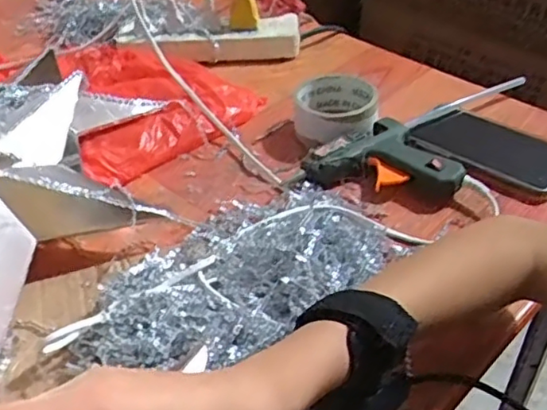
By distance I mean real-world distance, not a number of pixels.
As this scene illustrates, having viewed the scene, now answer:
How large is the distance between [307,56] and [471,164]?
0.315 m

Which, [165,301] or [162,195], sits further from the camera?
[162,195]

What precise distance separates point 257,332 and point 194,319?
0.045 meters

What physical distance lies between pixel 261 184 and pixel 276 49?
28.4cm

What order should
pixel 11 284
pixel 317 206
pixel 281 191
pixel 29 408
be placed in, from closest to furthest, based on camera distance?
pixel 29 408
pixel 11 284
pixel 317 206
pixel 281 191

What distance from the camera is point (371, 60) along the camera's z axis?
2.557 feet

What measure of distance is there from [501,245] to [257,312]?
0.164 metres

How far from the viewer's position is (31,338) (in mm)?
440

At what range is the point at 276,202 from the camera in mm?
549

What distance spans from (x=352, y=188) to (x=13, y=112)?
315mm

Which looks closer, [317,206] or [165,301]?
[165,301]

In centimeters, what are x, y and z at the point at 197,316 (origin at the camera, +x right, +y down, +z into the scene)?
(-5.1, 7.5, 41.3)

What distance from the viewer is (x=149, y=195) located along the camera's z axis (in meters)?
0.577

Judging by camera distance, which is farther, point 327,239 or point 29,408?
point 327,239

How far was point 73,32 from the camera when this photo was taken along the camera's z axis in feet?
2.795

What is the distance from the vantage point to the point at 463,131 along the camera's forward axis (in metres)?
0.620

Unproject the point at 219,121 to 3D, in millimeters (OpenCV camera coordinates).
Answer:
(-57, -89, 650)

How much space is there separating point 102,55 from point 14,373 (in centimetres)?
46.5

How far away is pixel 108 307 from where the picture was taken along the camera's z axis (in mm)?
425

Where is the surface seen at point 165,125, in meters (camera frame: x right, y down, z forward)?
(-0.110, -0.081, 0.628)

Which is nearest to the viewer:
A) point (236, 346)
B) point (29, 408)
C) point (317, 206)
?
point (29, 408)

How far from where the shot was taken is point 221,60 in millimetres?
781

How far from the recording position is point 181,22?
0.801 meters
